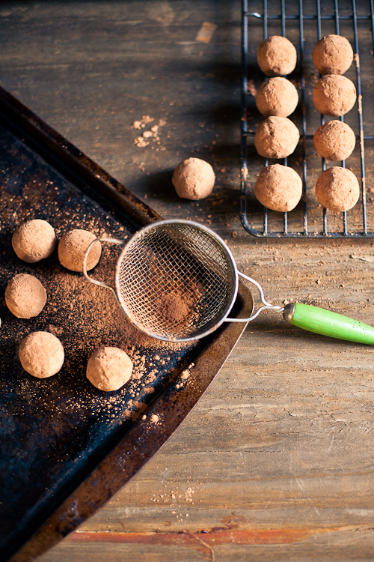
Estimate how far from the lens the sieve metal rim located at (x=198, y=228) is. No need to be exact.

The sieve metal rim located at (x=198, y=228) sits about 33 centimetres away.

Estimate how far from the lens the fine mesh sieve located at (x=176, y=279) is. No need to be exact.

The fine mesh sieve located at (x=176, y=279) sits about 36 centimetres away.

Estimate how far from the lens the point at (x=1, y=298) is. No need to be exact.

The point at (x=1, y=298) sits about 36 centimetres away.

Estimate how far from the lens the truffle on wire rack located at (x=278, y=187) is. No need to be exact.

The truffle on wire rack located at (x=278, y=187) sits about 35 centimetres away.

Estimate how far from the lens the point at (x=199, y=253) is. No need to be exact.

The point at (x=199, y=253) sits about 35 centimetres away.

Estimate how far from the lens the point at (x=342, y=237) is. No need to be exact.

The point at (x=342, y=237) sits about 37 centimetres away.

